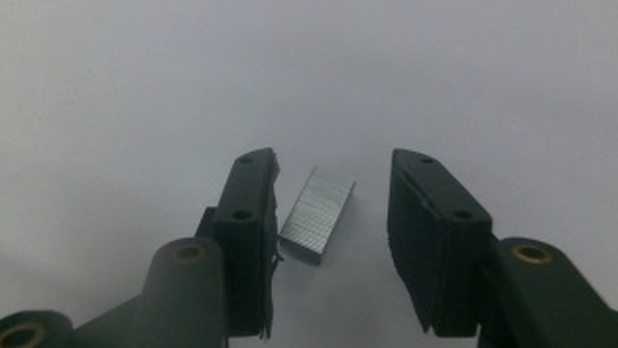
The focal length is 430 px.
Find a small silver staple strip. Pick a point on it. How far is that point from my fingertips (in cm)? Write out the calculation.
Where the fingertips would meet: pixel (328, 181), depth ≈ 11.2 cm
Small silver staple strip: pixel (327, 189), depth ≈ 11.9 cm
Forward = object depth − fingertip depth = 11.9 − 11.2 = 0.7 cm
Right of the fingertips ≈ 0.0 cm
Down from the fingertips ≈ 0.3 cm
Total distance = √(forward² + right² + down²) = √(0.7² + 0.0² + 0.3²) = 0.8 cm
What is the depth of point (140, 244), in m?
0.118
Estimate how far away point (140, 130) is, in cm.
13.9
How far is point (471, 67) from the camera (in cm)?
15.3
